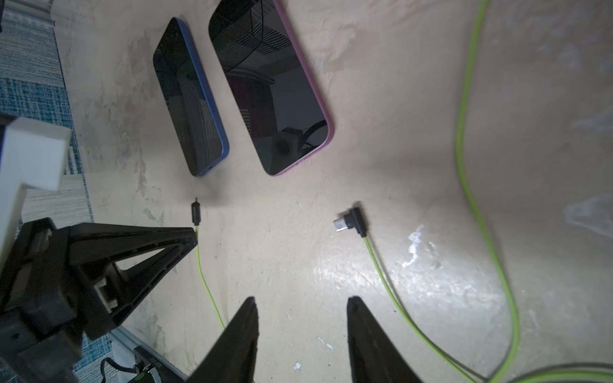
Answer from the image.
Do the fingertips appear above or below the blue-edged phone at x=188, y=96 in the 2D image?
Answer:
Below.
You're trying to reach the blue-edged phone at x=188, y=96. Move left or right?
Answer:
Left.
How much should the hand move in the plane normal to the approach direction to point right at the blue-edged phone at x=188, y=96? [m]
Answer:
0.130 metres left / 0.067 metres up.
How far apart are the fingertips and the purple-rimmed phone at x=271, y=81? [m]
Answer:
About 0.158 metres.
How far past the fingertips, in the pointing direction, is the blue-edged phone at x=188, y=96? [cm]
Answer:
About 19.4 centimetres.
